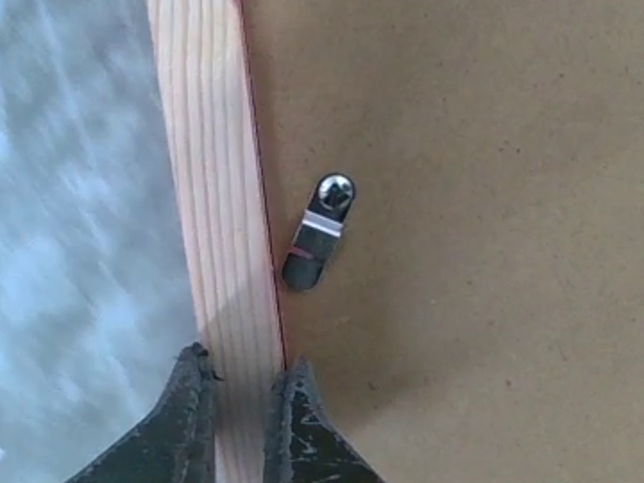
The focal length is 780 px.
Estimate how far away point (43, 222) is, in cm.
15.4
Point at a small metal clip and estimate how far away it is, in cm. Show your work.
Location: (321, 226)
Edges: (296, 290), (343, 176)
Size in the image = √((343 - 296)² + (290 - 176)²) = 123 px
Physical size ≈ 2.4 cm
Depth = focal length · physical size / size in the image = 780 · 2.4 / 123 = 15.2 cm
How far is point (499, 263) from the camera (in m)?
0.149
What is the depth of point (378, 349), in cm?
15.6
